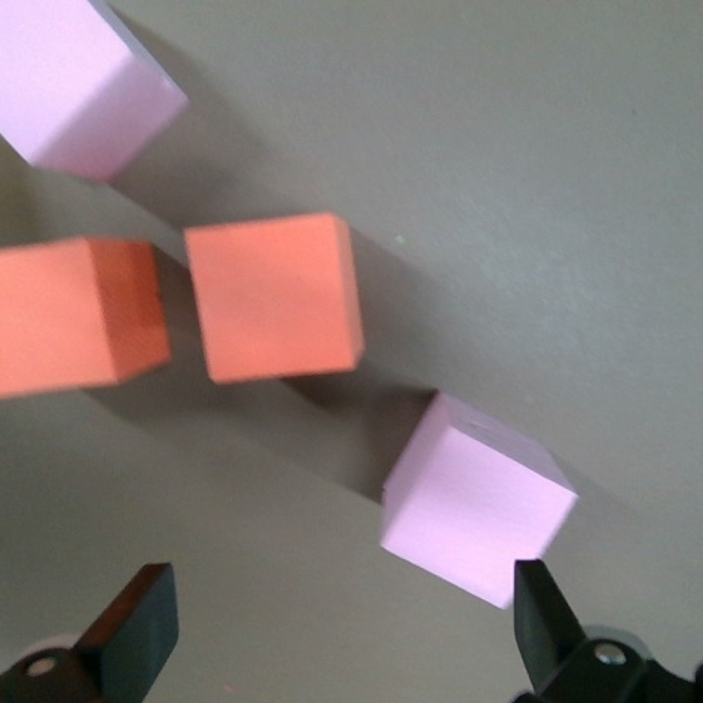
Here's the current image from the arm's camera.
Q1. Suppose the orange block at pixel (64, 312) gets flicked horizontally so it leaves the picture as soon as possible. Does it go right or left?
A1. Left

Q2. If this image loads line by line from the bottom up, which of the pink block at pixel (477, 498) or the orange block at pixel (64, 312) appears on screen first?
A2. The pink block

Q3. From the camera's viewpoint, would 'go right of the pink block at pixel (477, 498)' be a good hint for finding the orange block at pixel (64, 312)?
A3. No

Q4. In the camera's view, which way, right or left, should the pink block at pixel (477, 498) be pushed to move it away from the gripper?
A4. Right

